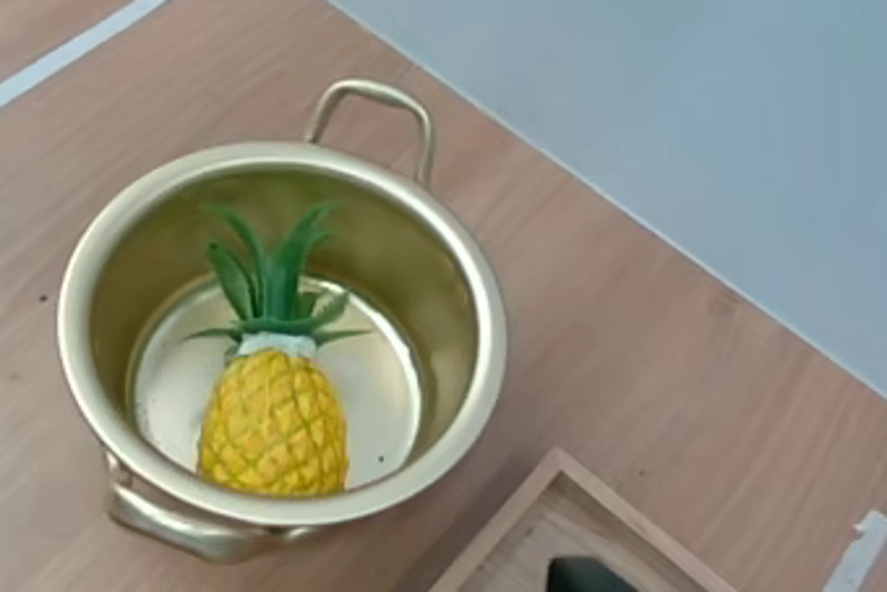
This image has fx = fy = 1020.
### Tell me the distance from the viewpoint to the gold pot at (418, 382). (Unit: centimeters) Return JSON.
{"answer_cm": 43.5}

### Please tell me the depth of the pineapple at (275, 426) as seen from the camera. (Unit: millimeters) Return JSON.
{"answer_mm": 363}

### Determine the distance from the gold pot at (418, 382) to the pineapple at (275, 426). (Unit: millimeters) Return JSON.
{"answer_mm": 91}

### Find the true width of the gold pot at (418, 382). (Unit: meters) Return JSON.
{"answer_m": 0.162}

